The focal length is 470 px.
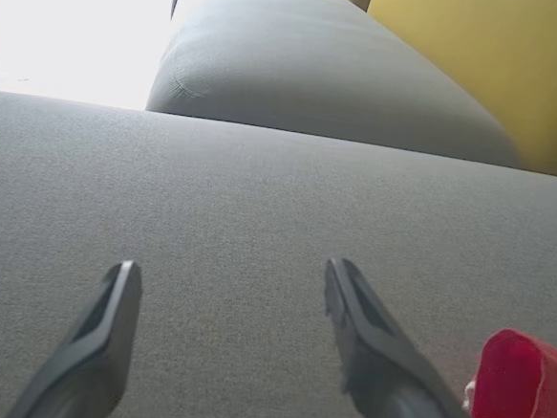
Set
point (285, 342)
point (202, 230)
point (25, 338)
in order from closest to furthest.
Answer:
point (25, 338)
point (285, 342)
point (202, 230)

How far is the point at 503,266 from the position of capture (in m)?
0.332

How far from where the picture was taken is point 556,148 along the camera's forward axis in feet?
2.398

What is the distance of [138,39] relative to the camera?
174.6 centimetres

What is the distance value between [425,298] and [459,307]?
0.065ft

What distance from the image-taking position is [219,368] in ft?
0.706

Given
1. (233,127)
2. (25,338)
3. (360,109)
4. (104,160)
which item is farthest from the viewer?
(360,109)

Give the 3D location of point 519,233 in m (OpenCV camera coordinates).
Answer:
(0.183, 0.019, 0.377)

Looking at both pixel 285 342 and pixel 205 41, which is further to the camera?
pixel 205 41

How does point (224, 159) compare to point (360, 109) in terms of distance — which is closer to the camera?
point (224, 159)

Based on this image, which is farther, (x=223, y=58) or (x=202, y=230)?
(x=223, y=58)

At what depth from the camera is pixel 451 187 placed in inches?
16.62

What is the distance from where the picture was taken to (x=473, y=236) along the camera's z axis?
0.355 metres

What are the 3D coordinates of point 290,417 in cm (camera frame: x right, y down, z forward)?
(0.5, 9.1, 20.6)

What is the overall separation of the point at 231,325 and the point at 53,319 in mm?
87

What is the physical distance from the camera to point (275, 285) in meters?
0.265

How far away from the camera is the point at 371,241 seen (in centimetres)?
32.0

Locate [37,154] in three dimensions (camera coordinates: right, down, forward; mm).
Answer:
(-180, -41, 331)

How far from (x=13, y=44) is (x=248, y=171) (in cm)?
146.8

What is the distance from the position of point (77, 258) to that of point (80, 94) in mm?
1153

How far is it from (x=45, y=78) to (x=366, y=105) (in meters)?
1.037

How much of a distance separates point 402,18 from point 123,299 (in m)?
1.326

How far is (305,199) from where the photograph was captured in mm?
347
